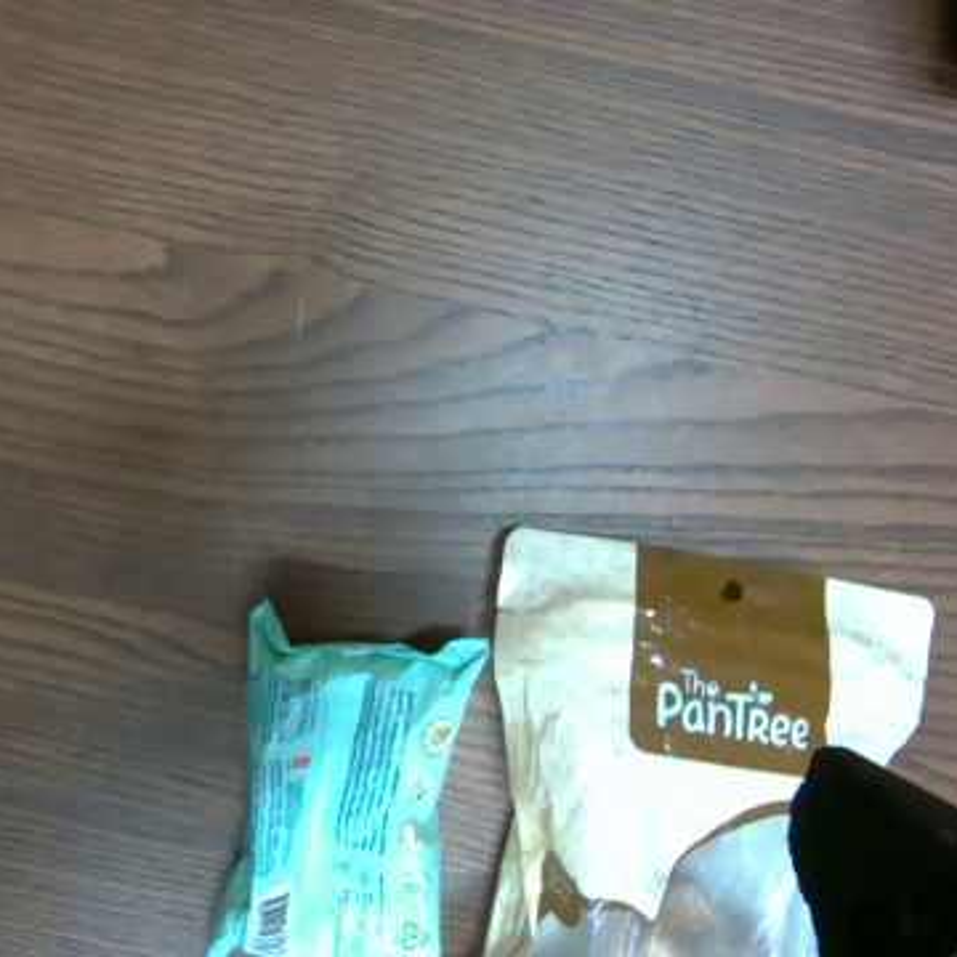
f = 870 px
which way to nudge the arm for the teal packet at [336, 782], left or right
Left.
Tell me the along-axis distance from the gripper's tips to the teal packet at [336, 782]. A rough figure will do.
13 centimetres.
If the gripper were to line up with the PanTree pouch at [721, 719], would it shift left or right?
Right.
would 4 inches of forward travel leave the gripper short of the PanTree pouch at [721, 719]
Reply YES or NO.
YES.
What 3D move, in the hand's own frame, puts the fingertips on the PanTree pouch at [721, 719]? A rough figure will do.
11 centimetres to the right, 11 centimetres down and 14 centimetres forward.
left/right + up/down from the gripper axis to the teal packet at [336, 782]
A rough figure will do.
1 centimetre to the left and 13 centimetres down.
